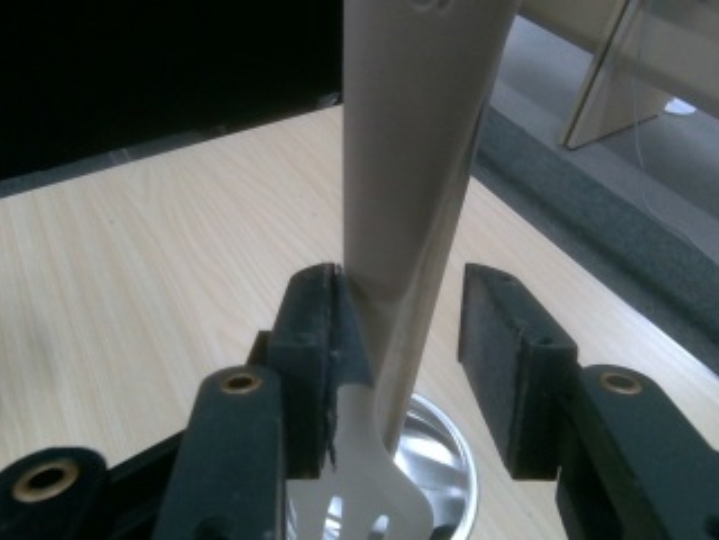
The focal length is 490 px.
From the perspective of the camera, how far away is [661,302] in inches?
53.22

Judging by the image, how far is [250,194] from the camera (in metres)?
0.550

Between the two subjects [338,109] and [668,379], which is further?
[338,109]

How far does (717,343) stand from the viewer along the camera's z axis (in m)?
1.275

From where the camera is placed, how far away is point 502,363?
8.1 centimetres

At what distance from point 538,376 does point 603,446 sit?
1.5cm

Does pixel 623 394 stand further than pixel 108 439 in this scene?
No

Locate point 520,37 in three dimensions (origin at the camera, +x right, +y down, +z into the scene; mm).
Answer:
(780, -1131, 2369)

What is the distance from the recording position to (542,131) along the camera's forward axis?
1.850 meters

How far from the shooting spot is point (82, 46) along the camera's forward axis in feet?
2.223

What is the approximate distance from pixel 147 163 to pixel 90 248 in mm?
141

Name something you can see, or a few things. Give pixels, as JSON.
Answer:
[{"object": "handle", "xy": [419, 145]}]

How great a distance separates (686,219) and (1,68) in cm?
180.9

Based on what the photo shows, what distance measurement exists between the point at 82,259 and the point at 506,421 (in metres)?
0.493

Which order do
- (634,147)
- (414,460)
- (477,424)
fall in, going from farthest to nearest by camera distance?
(634,147) > (477,424) > (414,460)

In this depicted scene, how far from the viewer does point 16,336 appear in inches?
16.27

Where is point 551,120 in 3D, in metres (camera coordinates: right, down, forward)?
(0.749, -0.583, 1.905)

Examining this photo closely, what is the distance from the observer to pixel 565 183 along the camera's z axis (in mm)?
1663
